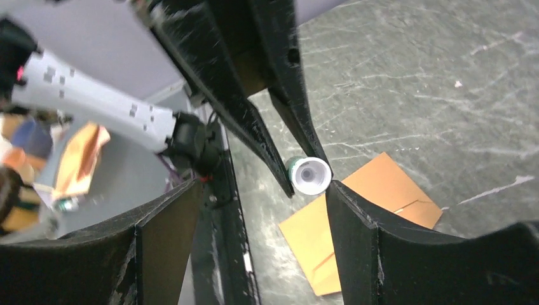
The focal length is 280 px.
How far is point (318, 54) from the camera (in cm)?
60.7
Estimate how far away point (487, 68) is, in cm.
45.5
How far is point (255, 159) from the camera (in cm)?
55.6
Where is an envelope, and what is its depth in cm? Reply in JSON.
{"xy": [379, 181], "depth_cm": 44.4}
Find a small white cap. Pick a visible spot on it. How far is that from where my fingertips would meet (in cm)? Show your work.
Where the fingertips would meet: pixel (263, 186), depth ≈ 14.9 cm
Small white cap: pixel (311, 171), depth ≈ 14.4 cm
Forward = object depth - fingertip depth = 14.4 - 14.9 = -0.5 cm
Right of the fingertips ≈ 2.5 cm
Down from the fingertips ≈ -0.8 cm
Straight-line distance = √(forward² + right² + down²) = √((-0.5)² + 2.5² + (-0.8)²) = 2.7 cm
